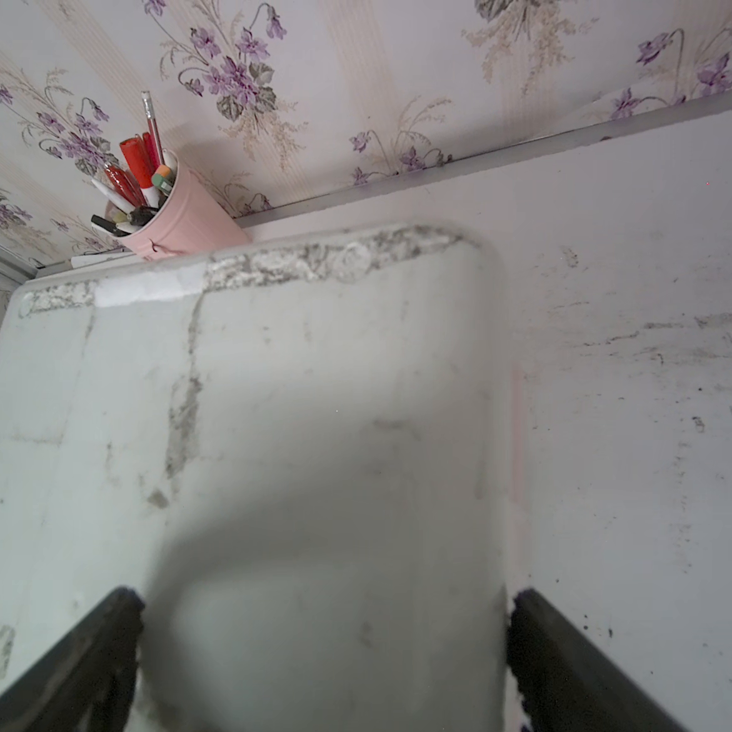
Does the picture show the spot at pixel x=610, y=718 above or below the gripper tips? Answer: below
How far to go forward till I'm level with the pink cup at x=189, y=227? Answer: 337 millimeters
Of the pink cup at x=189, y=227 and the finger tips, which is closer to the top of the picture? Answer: the pink cup at x=189, y=227
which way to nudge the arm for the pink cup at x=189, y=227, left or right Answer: left
